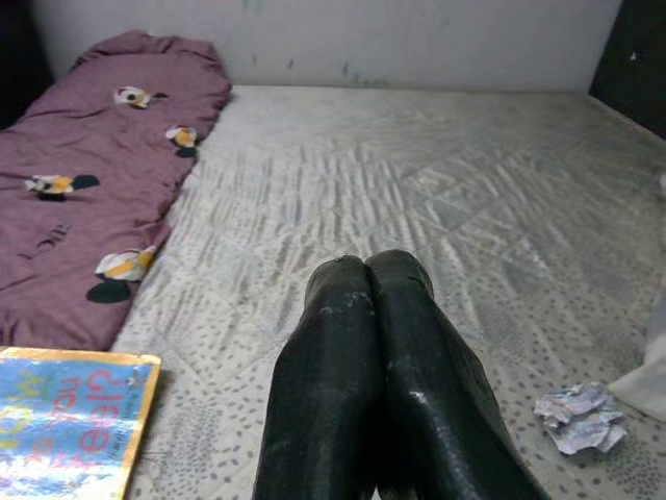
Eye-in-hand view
> Say the depth of the surface at x=509, y=383. I need it in m. Roughly is fine.
0.50 m
> For this image, determine the depth of the surface at x=354, y=123. I need it in m. Roughly is fine.
1.13 m
> Give me the range from the camera to the surface at x=539, y=457. I need it in m. Roughly is fine.
0.43 m
> The surface at x=509, y=383 is how far from the surface at x=354, y=123, in m? Roughly is fine.
0.82 m
> Camera distance of the surface at x=18, y=438, in m? Roughly is fine.
0.41 m
> Guess how far the surface at x=301, y=325 is from the lens. I need it in m. Roughly is fine.
0.07 m
> How much distance separates the camera from the surface at x=580, y=445, in m? Roughly is fine.
0.42 m
